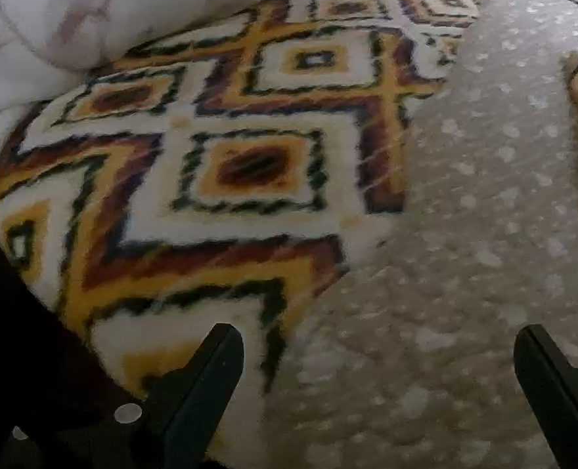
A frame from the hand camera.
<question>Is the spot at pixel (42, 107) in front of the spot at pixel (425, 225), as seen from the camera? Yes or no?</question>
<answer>no</answer>
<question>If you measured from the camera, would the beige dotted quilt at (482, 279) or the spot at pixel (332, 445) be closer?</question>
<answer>The spot at pixel (332, 445).</answer>
